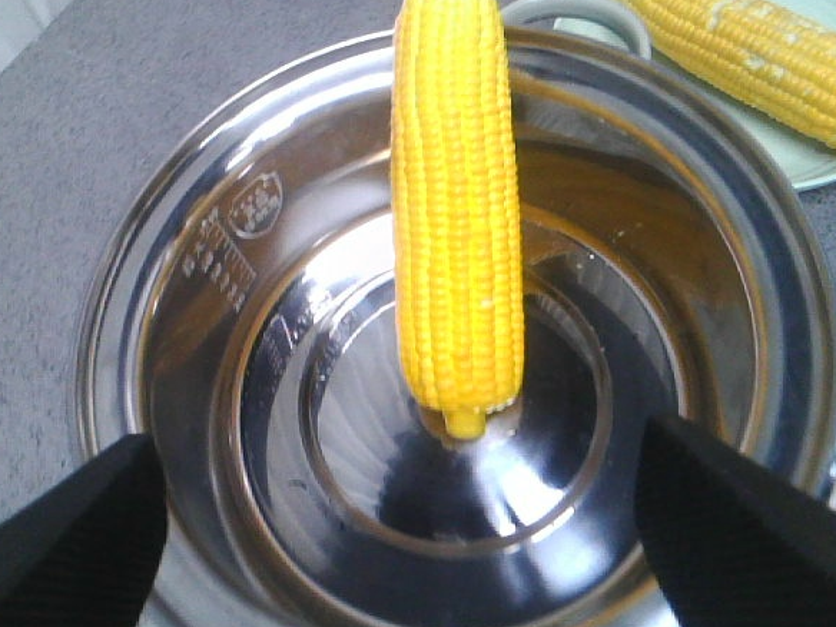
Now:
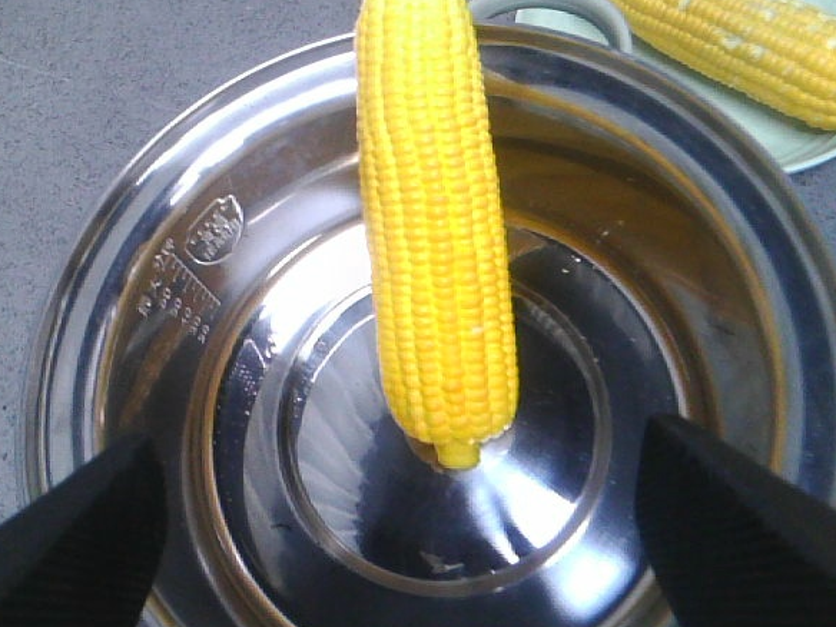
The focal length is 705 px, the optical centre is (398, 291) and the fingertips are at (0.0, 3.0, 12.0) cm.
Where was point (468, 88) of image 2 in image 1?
[494, 80]
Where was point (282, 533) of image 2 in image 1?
[298, 490]
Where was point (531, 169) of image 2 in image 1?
[554, 169]
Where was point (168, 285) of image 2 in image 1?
[211, 250]
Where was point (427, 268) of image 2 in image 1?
[444, 243]
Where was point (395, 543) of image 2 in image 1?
[401, 505]
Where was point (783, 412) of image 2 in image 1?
[764, 386]
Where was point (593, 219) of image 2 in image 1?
[609, 219]
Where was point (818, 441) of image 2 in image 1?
[792, 411]
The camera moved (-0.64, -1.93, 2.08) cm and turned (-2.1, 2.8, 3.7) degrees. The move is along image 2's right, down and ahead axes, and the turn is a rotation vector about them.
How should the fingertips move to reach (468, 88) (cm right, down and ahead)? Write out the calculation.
In image 1: (494, 80)
Lens distortion: small
Without the rotation = (494, 80) rotated by (2.1, -2.8, -3.7) degrees = (445, 48)
Parallax in y = 48 - 88 = -40 px
Pixels from centre = 48 - 291 = -243 px
Depth = (focal length * move down - pixels from centre * move ahead) / parallax = (705 * (-1.93) - (-243) * 2.08) / (-40) = (-1360.65 - (-505.44)) / (-40) = -855.21 / (-40) = 21.4 cm
Right of the camera = (x - centre x) * depth / focal length = (468 - 398) * 21.4 / 705 = 2.1 cm
Down from the camera = (y - centre y) * depth / focal length = (88 - 291) * 21.4 / 705 = -6.2 cm
Offset = (right, down, depth) - fingertips = (2.1, -6.2, 21.4) - (0.0, 3.0, 12.0) = (2.1, -9.2, 9.4) cm
Between the fingers? no
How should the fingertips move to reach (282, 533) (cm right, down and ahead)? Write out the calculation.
In image 1: (298, 490)
Lens distortion: small
Without the rotation = (298, 490) rotated by (2.1, -2.8, -3.7) degrees = (276, 471)
Parallax in y = 471 - 533 = -62 px
Pixels from centre = 471 - 291 = 180 px
Depth = (focal length * move down - pixels from centre * move ahead) / parallax = (705 * (-1.93) - 180 * 2.08) / (-62) = (-1360.65 - 374.4) / (-62) = -1735.05 / (-62) = 28.0 cm
Right of the camera = (x - centre x) * depth / focal length = (282 - 398) * 28.0 / 705 = -4.6 cm
Down from the camera = (y - centre y) * depth / focal length = (533 - 291) * 28.0 / 705 = 9.6 cm
Offset = (right, down, depth) - fingertips = (-4.6, 9.6, 28.0) - (0.0, 3.0, 12.0) = (-4.6, 6.6, 16.0) cm
Between the fingers? no
